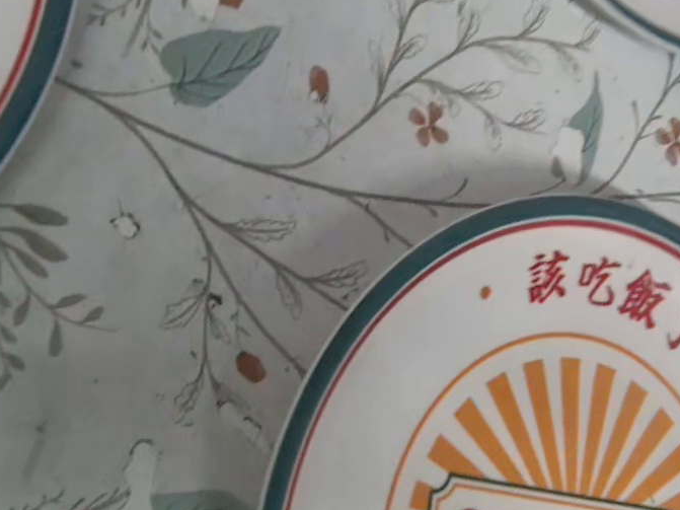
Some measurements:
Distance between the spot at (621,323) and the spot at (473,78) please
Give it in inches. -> 3.1
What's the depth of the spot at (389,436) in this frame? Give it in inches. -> 6.6
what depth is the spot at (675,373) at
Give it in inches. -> 7.8
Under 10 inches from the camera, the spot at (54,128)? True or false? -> True
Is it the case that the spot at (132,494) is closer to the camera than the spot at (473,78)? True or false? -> True
